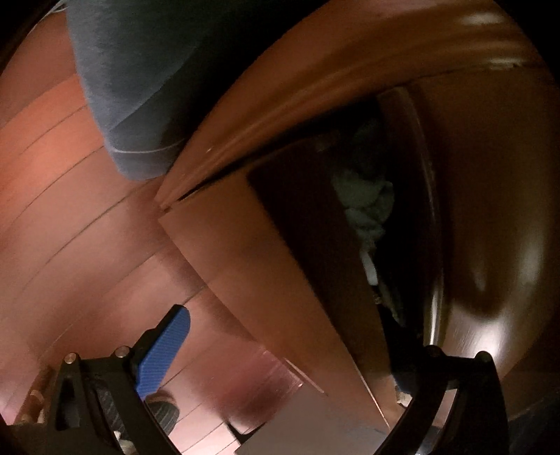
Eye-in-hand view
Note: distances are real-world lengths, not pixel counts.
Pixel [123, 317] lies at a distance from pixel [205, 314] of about 0.153 m.
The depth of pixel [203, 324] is 0.359 m.
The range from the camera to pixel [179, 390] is 0.321 m.
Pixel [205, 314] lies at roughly 0.362 m from the camera.
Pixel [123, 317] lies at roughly 0.270 m from the camera.
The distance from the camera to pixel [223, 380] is 0.385 m.
